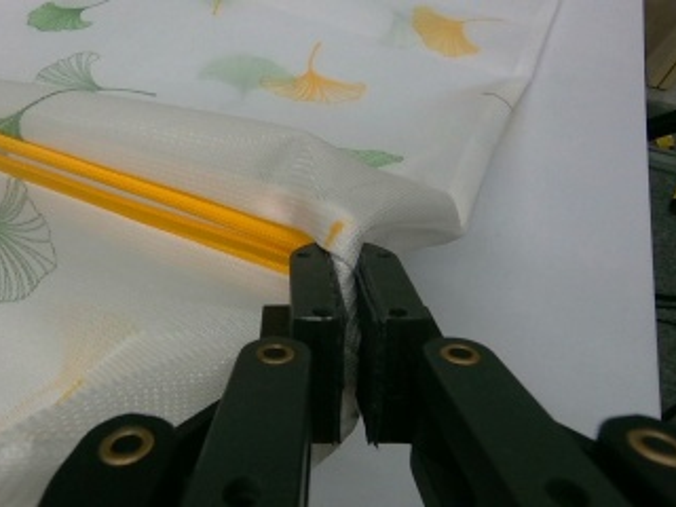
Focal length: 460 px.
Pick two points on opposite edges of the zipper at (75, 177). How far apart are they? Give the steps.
True size ≈ 1.5 cm
Edge pixels: (70, 195), (82, 159)
Size in pixels = √((82 - 70)² + (195 - 159)²) = 38 px
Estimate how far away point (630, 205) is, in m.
0.197
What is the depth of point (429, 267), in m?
0.174
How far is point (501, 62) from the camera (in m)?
0.255
